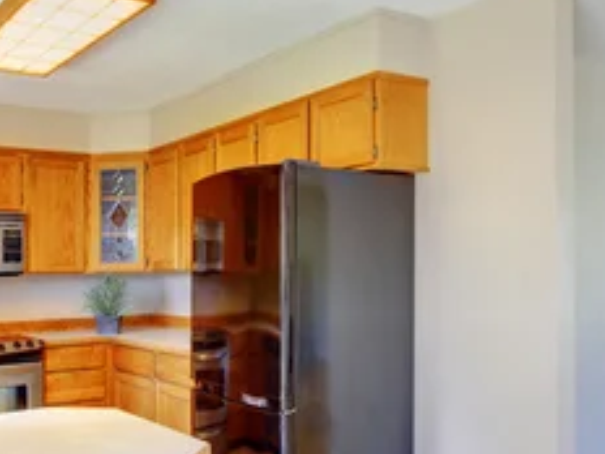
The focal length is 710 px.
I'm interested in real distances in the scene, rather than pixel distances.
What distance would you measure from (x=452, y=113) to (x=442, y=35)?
1.22ft

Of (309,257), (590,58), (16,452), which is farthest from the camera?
(590,58)

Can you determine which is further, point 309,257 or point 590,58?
point 590,58

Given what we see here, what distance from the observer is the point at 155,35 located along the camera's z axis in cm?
347

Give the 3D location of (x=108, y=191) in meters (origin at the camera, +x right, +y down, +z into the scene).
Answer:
(-1.44, -0.25, 5.12)

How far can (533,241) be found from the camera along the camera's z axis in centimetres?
294

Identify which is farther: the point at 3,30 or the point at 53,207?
the point at 53,207

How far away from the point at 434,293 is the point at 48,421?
1.87 meters

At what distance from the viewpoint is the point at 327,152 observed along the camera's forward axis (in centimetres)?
344

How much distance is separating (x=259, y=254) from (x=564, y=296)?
1242mm

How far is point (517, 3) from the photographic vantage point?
305 cm

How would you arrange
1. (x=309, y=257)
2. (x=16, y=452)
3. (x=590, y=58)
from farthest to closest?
(x=590, y=58)
(x=309, y=257)
(x=16, y=452)

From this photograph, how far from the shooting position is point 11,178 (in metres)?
4.76

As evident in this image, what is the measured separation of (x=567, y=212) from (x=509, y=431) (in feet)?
3.05

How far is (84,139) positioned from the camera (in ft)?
16.9

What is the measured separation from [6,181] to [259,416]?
2751 mm

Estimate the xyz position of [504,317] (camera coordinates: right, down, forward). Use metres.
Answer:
(0.83, 0.38, 3.03)

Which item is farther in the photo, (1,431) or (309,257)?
(309,257)

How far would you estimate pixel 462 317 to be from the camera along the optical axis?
10.5 feet

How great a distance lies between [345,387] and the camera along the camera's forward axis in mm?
3120

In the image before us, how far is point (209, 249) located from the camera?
346 centimetres

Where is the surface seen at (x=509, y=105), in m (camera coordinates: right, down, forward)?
(0.85, -0.49, 3.06)

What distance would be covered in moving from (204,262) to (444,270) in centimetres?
116
